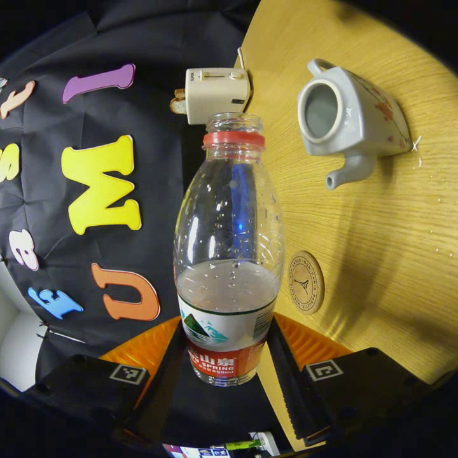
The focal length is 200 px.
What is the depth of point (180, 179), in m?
0.561
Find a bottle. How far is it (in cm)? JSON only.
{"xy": [230, 243], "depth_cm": 8.6}
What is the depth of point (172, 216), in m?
0.591
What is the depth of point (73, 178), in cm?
50.2
